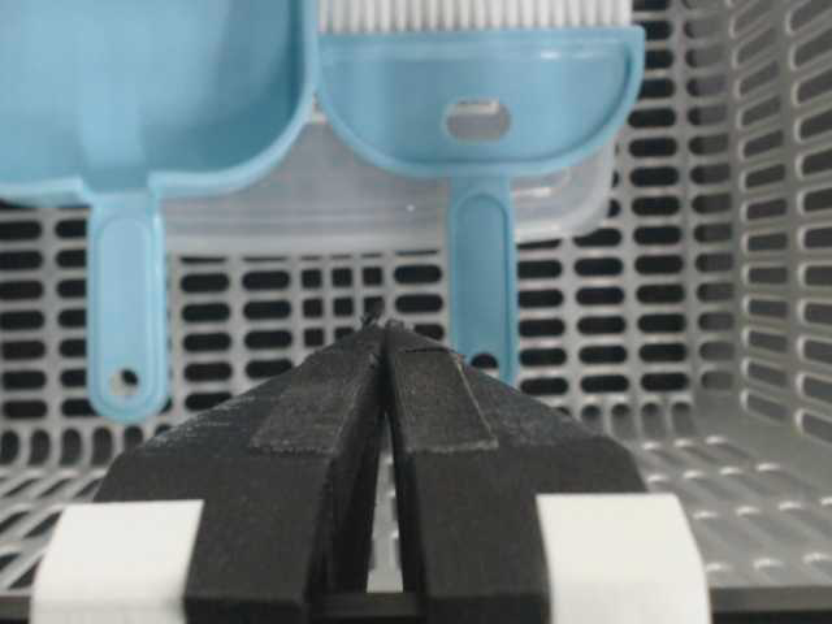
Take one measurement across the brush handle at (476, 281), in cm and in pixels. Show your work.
Real size ≈ 2.5 cm
Edges: (449, 282), (515, 281)
Apparent size = √((515 - 449)² + (282 - 281)²) = 66 px
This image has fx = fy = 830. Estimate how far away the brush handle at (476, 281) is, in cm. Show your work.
Depth = focal length × real size / apparent size = 830 × 2.5 / 66 = 31.4 cm
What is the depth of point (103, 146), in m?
0.319
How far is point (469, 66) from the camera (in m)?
0.321
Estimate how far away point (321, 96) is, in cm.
31.5
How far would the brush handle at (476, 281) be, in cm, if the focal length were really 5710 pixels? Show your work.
Depth = focal length × real size / apparent size = 5710 × 2.5 / 66 = 216.3 cm
